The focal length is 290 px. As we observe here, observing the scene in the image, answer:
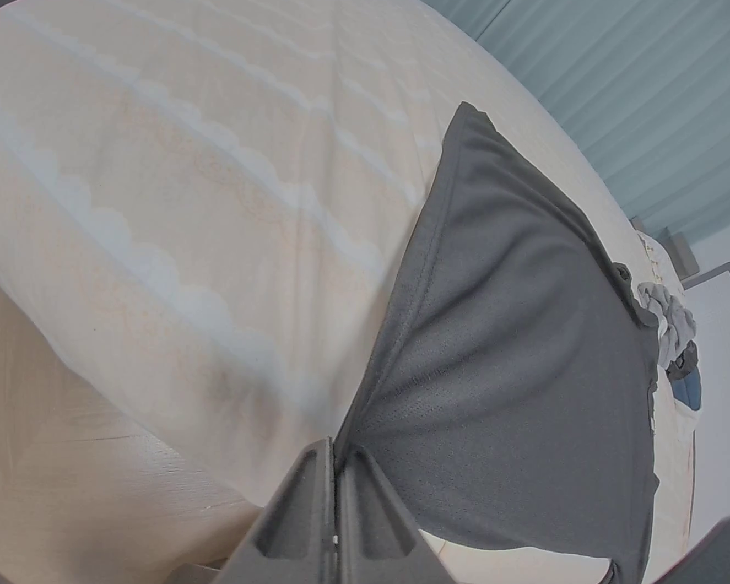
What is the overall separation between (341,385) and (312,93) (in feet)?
0.670

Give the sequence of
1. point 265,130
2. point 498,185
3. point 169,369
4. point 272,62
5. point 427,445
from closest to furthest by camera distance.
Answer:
point 169,369, point 427,445, point 265,130, point 272,62, point 498,185

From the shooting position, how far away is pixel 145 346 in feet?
0.300

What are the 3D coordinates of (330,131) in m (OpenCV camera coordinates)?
(-0.021, -0.109, 0.179)

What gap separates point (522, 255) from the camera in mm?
219

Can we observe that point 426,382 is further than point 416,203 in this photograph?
No

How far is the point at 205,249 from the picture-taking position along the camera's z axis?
11.1cm

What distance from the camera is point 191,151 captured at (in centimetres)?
12.2

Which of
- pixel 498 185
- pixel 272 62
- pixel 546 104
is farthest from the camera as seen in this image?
pixel 546 104

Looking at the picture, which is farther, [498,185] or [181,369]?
[498,185]

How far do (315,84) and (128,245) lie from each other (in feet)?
0.613

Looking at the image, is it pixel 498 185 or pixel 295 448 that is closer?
pixel 295 448

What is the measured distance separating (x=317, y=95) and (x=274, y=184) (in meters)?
0.105

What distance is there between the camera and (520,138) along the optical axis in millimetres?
433

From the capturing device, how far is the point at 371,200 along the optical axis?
174 millimetres

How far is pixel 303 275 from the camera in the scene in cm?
13.0

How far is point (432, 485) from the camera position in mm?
123

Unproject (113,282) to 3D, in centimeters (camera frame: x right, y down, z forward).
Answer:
(-10.0, -0.4, 8.9)

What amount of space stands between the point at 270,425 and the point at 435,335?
0.293ft

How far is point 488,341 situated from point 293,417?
0.384 feet

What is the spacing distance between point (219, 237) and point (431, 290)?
0.109 m

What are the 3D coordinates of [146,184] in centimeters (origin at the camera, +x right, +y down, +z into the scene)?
(-9.9, -5.1, 10.5)

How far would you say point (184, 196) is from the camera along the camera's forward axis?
113mm
